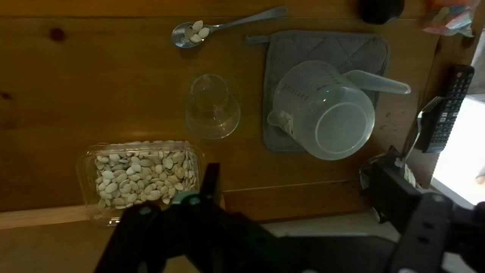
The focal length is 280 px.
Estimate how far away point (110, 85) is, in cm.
41.9
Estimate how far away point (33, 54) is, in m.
0.386
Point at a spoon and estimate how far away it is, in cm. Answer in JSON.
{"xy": [277, 12], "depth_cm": 40.8}
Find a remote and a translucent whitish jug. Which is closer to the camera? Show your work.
Remote: pixel (438, 120), depth ≈ 51.8 cm
Translucent whitish jug: pixel (322, 113), depth ≈ 35.1 cm
Compare the depths: 35.1 < 51.8
Answer: translucent whitish jug
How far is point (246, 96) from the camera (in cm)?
46.1
